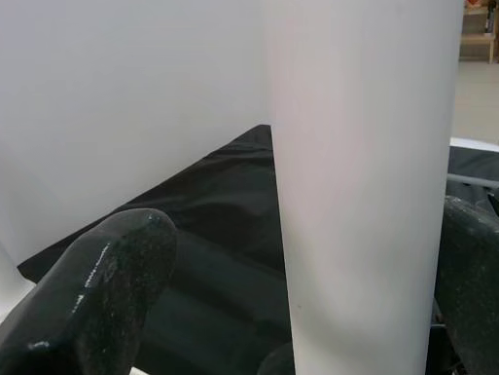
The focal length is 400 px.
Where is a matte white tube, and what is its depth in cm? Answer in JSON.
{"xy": [364, 27], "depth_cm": 5.9}
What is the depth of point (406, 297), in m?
0.081
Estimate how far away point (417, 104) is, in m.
0.064
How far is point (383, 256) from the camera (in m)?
0.075
